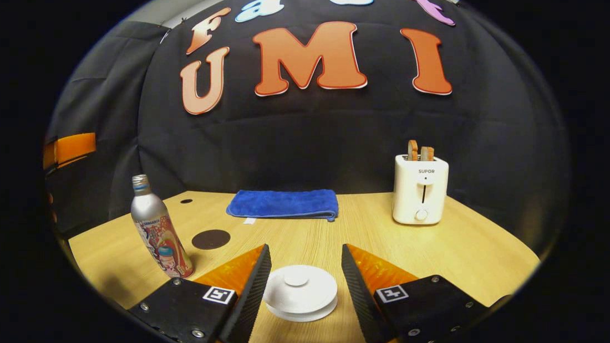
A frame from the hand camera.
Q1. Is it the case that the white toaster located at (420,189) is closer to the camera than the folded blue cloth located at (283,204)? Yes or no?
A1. yes

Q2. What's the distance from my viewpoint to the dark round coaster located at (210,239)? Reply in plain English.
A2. The dark round coaster located at (210,239) lies at roughly 342 millimetres from the camera.

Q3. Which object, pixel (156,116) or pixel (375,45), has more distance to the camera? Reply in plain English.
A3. As for pixel (156,116) and pixel (375,45), the farther away is pixel (156,116).

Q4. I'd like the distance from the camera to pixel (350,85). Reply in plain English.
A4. In this image, the depth of pixel (350,85) is roughly 463 millimetres.

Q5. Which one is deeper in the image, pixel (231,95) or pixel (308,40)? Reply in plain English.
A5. In this photo, of pixel (308,40) and pixel (231,95), the more distant one is pixel (231,95).

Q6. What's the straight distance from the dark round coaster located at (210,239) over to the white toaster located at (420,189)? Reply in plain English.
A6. The estimated distance from the white toaster located at (420,189) to the dark round coaster located at (210,239) is 479 millimetres.

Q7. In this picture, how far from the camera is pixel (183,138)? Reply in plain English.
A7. The z-distance from the camera to pixel (183,138) is 632 millimetres.

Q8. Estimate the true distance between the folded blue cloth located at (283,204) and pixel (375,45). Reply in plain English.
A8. As the crow flies, the folded blue cloth located at (283,204) to pixel (375,45) is 648 millimetres.

